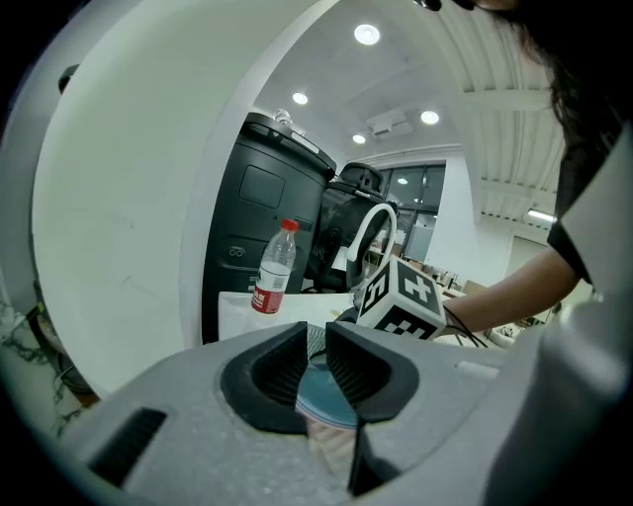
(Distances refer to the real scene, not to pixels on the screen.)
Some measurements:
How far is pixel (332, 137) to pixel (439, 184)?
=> 444.4 centimetres
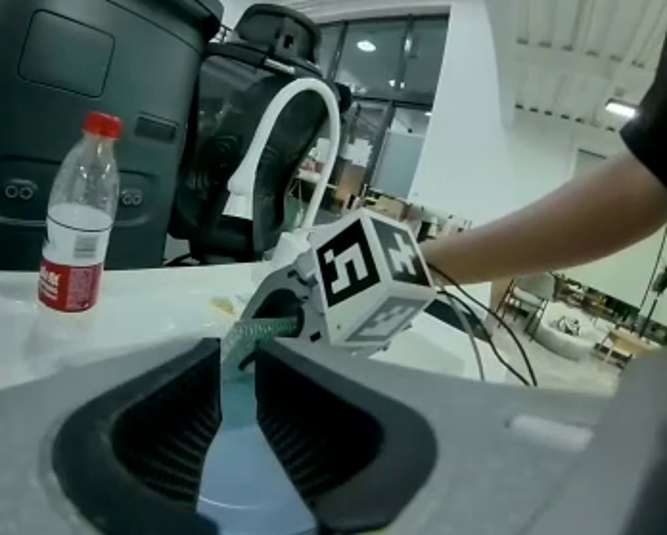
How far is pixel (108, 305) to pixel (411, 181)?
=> 559.5 centimetres
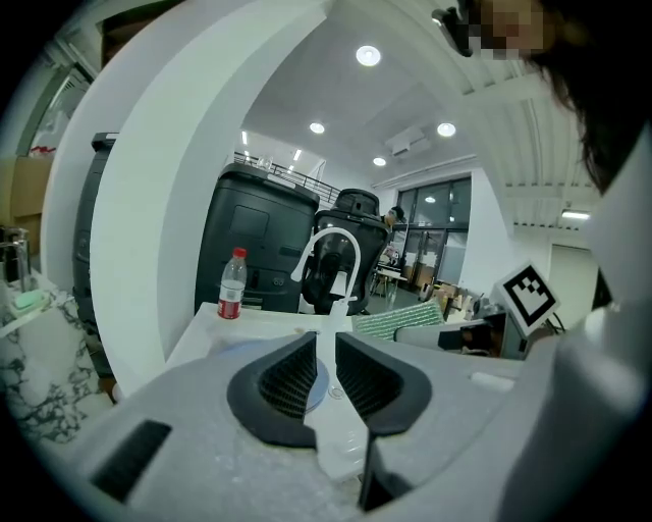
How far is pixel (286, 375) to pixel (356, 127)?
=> 601.8 centimetres
